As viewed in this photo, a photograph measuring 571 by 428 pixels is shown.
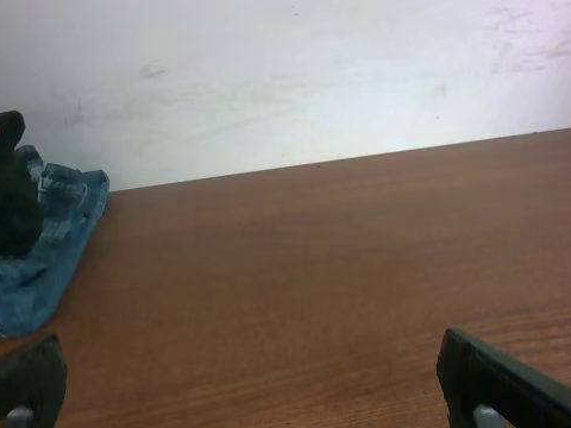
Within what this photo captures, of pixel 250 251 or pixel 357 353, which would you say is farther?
pixel 250 251

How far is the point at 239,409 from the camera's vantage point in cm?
27.4

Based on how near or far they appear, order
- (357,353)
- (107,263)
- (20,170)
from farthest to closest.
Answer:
(107,263), (20,170), (357,353)

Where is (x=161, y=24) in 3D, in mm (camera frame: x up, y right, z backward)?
(257, -169, -512)

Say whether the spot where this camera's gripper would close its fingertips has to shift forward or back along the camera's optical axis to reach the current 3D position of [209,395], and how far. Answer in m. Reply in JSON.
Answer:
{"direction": "forward", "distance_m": 0.190}

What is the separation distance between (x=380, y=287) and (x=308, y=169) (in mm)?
303

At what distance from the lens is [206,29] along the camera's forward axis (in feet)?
1.731

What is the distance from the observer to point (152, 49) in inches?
20.60

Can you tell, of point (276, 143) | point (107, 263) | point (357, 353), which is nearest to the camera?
point (357, 353)

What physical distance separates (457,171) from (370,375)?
1.335 ft

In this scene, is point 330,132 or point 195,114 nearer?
point 195,114

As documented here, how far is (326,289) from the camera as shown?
0.384 m

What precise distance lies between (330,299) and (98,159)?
42.4 centimetres

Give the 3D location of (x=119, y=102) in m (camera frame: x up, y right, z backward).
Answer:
(0.162, -0.242, -0.546)

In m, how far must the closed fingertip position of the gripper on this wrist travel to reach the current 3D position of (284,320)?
0.262

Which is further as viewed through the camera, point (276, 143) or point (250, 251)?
point (276, 143)

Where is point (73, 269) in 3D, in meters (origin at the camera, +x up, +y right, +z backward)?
(-0.061, -0.233, -0.405)

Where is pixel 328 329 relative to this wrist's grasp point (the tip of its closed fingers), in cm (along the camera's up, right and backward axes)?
(-6.6, 4.5, -24.3)

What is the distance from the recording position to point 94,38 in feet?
1.643

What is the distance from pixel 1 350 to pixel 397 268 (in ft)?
1.264

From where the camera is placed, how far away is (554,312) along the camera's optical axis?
34.7 cm

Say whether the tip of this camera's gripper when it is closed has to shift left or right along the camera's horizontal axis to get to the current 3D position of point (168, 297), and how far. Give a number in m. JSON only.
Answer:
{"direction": "left", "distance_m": 0.110}

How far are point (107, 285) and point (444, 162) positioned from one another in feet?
1.729

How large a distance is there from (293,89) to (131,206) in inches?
11.87

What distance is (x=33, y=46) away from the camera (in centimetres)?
48.9

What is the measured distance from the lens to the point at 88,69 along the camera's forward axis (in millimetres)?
517

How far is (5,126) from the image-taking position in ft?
1.284
